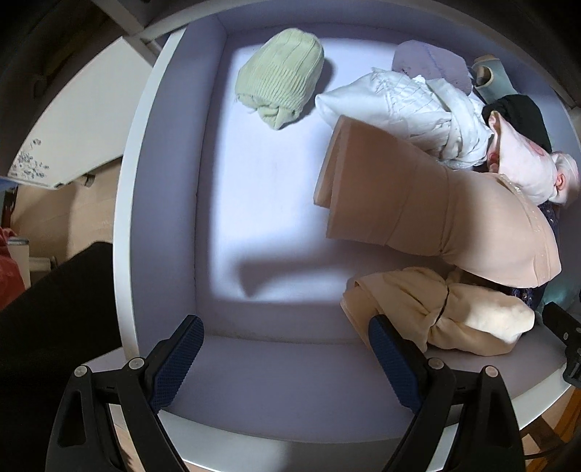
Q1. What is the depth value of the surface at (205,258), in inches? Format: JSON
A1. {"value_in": 7.2}

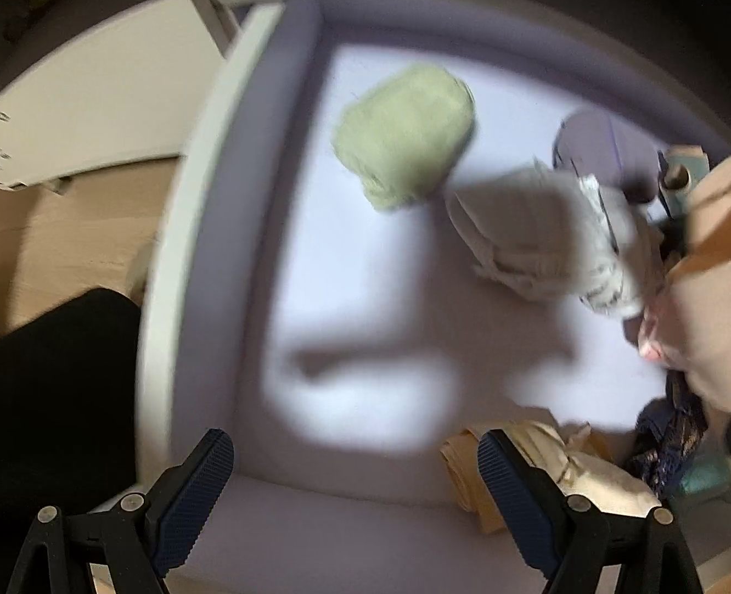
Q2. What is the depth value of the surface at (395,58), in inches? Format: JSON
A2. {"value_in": 9.3}

